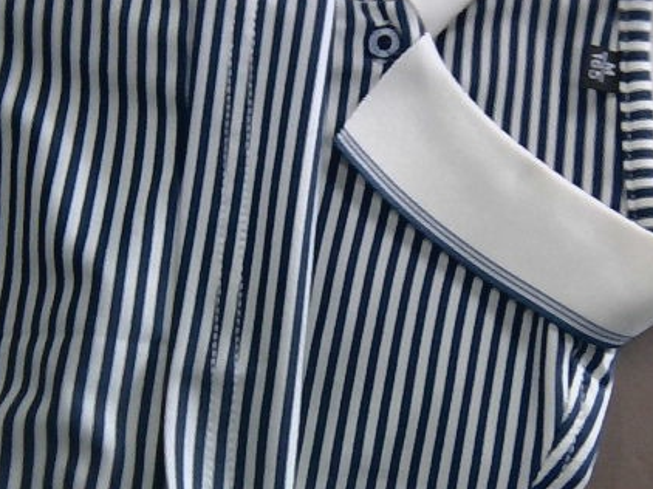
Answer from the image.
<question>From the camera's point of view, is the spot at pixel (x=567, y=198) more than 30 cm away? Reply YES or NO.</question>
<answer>NO</answer>
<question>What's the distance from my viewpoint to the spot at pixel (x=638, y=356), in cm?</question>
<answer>~22.5 cm</answer>
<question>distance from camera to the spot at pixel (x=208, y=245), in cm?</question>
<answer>~22.0 cm</answer>
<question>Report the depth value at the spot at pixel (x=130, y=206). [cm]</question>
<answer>~22.1 cm</answer>
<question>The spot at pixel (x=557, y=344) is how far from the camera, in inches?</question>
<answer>~8.3 in</answer>
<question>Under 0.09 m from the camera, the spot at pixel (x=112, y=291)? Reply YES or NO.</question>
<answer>NO</answer>
